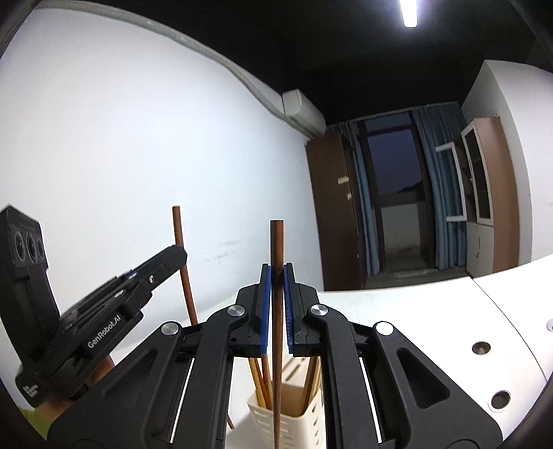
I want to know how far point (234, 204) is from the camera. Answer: Point (234, 204) is at a depth of 1.23 m.
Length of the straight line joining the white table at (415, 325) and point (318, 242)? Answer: Taking depth into account, the white table at (415, 325) and point (318, 242) are 1.80 m apart.
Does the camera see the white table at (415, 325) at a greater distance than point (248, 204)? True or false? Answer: False.
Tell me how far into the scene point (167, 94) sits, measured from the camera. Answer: Point (167, 94) has a depth from the camera of 0.87 m.
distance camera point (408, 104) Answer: The depth at point (408, 104) is 2.29 m.
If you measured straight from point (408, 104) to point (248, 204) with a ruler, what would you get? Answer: The distance from point (408, 104) to point (248, 204) is 2.77 m.
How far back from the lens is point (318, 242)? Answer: From the viewpoint of this photo, point (318, 242) is 2.24 m away.
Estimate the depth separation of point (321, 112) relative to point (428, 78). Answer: The range offset of point (321, 112) beyond point (428, 78) is 0.96 m.
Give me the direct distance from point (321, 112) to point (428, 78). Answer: In the real scene, point (321, 112) and point (428, 78) are separated by 1.60 m, point to point.
